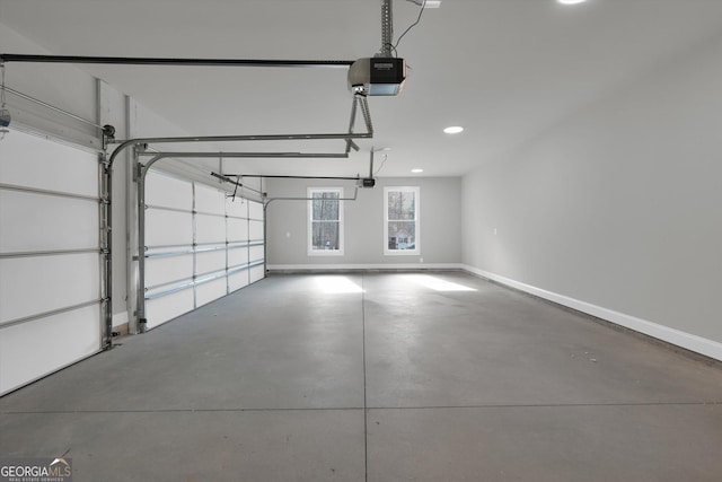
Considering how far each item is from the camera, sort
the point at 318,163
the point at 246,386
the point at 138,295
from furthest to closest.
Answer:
the point at 318,163, the point at 138,295, the point at 246,386

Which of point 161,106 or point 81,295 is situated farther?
point 161,106

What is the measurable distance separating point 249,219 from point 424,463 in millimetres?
6904

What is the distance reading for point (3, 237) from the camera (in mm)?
2432

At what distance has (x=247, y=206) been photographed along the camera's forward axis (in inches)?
297

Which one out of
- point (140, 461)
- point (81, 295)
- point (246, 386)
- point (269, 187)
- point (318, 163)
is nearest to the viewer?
point (140, 461)

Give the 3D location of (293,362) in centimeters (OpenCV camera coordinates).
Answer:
(-60, 109, 295)

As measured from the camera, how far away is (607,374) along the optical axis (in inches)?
104

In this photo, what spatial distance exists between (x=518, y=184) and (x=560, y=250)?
180 cm

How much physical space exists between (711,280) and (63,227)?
572 cm

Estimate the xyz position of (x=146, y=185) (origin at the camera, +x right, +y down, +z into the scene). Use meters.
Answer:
(-2.62, -0.67, 4.00)

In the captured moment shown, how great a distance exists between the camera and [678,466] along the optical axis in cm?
159

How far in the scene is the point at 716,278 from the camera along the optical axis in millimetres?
2830

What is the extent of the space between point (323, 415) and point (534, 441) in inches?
47.6

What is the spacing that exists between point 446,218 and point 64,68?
877 centimetres

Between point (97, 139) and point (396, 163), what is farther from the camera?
point (396, 163)

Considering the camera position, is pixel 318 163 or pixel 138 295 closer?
pixel 138 295

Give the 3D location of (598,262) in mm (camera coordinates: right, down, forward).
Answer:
(3025, 273, 4180)

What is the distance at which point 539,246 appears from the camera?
5.58 m

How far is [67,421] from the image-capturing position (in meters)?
2.03

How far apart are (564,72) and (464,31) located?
4.65 feet

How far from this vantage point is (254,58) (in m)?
3.05

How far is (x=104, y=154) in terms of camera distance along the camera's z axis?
3.36 m
